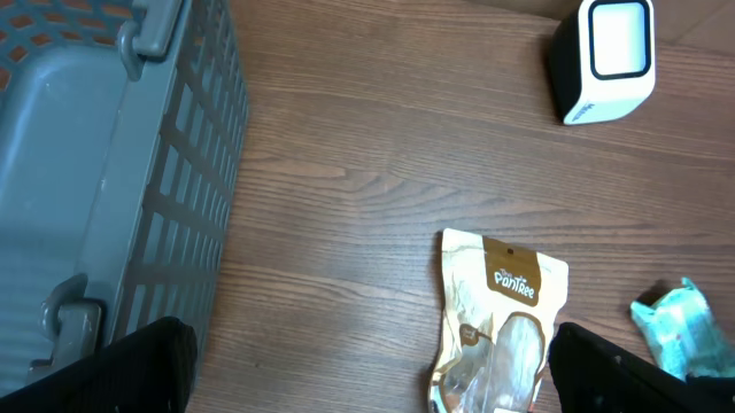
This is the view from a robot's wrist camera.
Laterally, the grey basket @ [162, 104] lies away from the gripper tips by 8.9 centimeters left.
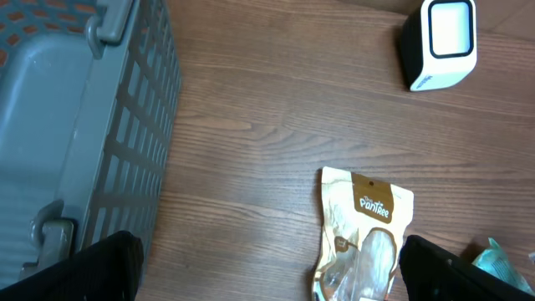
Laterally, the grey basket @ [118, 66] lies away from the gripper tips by 9.0 centimeters left.
